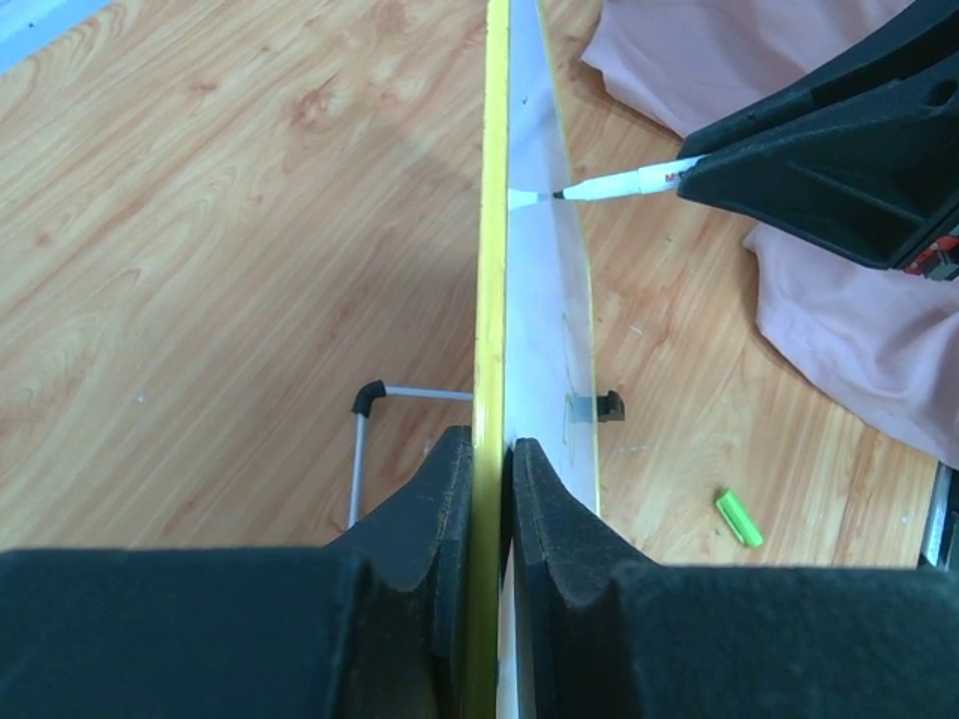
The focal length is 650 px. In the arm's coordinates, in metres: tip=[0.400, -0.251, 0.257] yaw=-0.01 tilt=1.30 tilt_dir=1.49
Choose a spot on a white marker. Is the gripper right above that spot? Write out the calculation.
White marker: at (654, 179)
Where the gripper would land: (492, 446)
Gap right in the picture ≈ 0.065 m
Gap up in the picture ≈ 0.115 m
Picture right, in the arm's axes = (cos(yaw), sin(yaw)) = (cos(-0.01), sin(-0.01)) = (1.000, -0.010)
Picture up, in the arm's axes = (-sin(yaw), cos(yaw)) = (0.010, 1.000)
Move = gap right × picture right + gap up × picture up = 0.065 × (1.000, -0.010) + 0.115 × (0.010, 1.000) = (0.066, 0.114) m
Target = tip + move = (0.400, -0.251) + (0.066, 0.114) = (0.466, -0.137) m
Length of the move = √(0.066² + 0.114²) = 0.132 m
Lined up (within 0.02 m)? 0.132 ≥ 0.02, so no
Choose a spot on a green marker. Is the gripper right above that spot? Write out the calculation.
Green marker: at (728, 505)
Where the gripper would land: (492, 446)
Gap right in the picture ≈ 0.225 m
Gap up in the picture ≈ 0.051 m, after correcting for the viewing angle (in raw pixels, the point is below the landing spot)
Picture right, in the arm's axes = (cos(yaw), sin(yaw)) = (cos(-0.01), sin(-0.01)) = (1.000, -0.010)
Picture up, in the arm's axes = (-sin(yaw), cos(yaw)) = (0.010, 1.000)
Move = gap right × picture right + gap up × picture up = 0.225 × (1.000, -0.010) + 0.051 × (0.010, 1.000) = (0.226, 0.049) m
Target = tip + move = (0.400, -0.251) + (0.226, 0.049) = (0.626, -0.202) m
Length of the move = √(0.226² + 0.049²) = 0.231 m
Lined up (within 0.02 m)? 0.231 ≥ 0.02, so no
